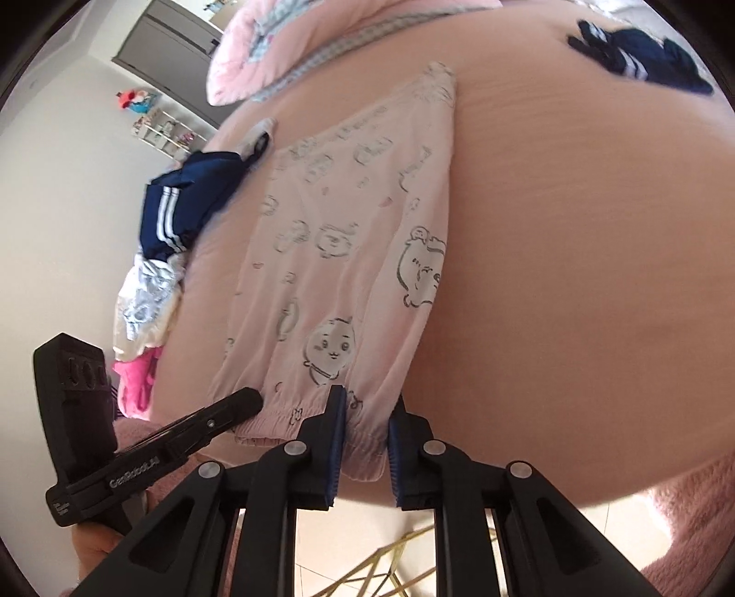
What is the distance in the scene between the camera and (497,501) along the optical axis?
0.061m

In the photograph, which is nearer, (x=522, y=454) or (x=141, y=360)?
(x=522, y=454)

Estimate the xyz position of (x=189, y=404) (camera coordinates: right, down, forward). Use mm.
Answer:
(-202, 95, 272)

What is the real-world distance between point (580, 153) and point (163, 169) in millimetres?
2491

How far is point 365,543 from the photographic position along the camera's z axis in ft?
0.385

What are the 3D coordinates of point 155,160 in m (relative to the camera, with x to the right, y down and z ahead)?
(-1.640, -1.261, 1.487)

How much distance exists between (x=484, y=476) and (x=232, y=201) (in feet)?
1.575

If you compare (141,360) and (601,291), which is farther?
(141,360)

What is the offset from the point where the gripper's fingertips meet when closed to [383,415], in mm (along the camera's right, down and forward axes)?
(6, -1, -26)

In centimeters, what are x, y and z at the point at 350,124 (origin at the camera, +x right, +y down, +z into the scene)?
(-1.5, -21.6, 25.5)

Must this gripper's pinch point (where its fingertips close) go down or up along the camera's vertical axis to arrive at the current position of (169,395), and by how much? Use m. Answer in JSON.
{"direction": "down", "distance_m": 0.068}

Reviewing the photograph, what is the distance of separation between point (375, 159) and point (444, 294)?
136 millimetres

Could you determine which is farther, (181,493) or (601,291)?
(601,291)

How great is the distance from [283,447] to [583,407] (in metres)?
0.114

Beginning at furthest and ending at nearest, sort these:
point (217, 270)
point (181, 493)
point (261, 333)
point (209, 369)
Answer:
point (217, 270)
point (209, 369)
point (261, 333)
point (181, 493)

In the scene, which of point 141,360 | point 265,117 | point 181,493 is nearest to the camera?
point 181,493

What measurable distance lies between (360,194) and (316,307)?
9.3 cm

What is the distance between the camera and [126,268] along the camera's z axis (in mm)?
1408

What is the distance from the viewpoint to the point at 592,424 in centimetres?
8.1

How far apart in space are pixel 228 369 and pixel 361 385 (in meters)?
0.148

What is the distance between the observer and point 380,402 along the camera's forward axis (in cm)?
10.7

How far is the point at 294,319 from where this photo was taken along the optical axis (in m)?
0.189

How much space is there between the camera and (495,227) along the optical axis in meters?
0.133

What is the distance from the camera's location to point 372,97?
10.38 inches

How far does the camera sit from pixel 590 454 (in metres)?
0.077

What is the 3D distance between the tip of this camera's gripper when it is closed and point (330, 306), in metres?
0.067

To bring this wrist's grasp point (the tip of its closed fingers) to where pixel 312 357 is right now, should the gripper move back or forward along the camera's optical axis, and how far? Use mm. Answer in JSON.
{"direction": "forward", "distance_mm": 35}
